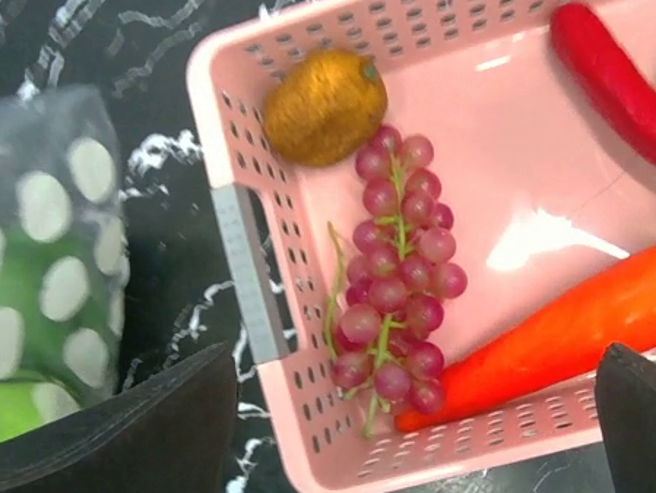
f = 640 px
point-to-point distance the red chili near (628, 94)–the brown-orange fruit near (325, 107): 14cm
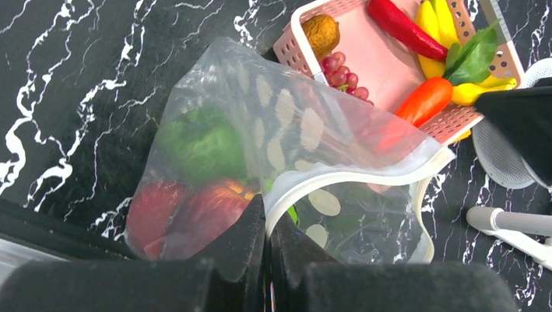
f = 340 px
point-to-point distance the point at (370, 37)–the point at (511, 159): 31cm
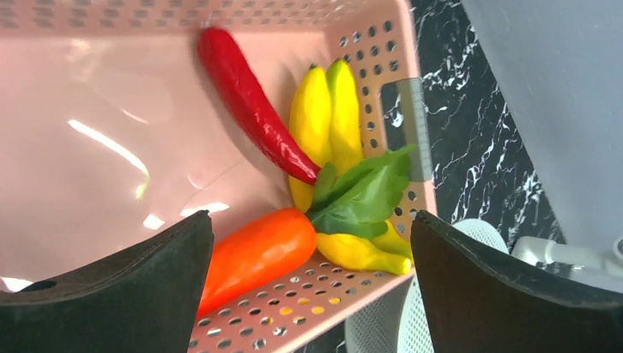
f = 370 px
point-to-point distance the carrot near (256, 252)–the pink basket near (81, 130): 13cm
